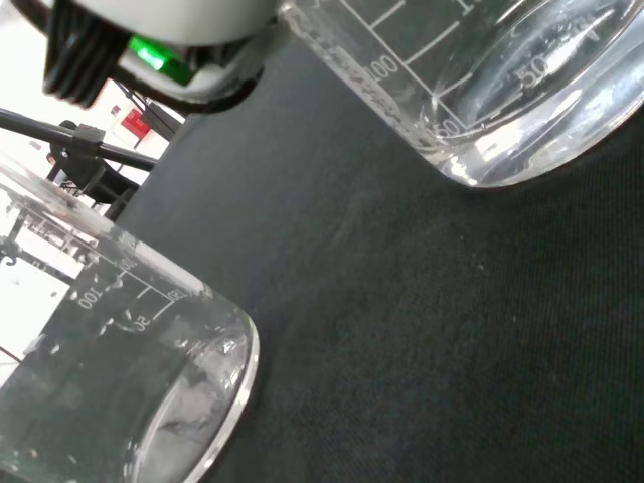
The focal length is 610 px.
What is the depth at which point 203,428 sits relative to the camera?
14.8cm

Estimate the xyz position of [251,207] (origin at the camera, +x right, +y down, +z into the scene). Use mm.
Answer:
(-32, -15, 269)

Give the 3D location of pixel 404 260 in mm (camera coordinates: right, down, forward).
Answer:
(18, 4, 139)

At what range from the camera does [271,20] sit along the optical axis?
117 mm

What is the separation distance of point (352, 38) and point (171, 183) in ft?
1.34

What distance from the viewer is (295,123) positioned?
30.2 centimetres

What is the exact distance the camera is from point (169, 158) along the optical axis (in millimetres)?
612

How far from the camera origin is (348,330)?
0.14 m

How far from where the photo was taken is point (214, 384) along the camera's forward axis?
152mm

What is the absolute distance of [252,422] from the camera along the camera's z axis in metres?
0.15

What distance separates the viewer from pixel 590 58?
4.10 inches

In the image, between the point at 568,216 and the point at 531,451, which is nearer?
the point at 531,451

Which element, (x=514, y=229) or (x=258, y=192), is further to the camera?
(x=258, y=192)

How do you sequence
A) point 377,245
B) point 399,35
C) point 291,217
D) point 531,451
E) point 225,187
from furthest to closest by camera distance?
point 225,187 → point 291,217 → point 377,245 → point 399,35 → point 531,451

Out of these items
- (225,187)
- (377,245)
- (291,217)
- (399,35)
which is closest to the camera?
(399,35)

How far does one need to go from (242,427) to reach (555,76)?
0.338ft

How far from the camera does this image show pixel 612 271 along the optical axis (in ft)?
0.30

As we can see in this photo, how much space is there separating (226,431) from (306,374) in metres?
0.03

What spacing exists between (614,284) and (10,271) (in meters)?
0.12

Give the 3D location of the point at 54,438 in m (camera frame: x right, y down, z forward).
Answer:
(-0.060, 0.044, 0.139)
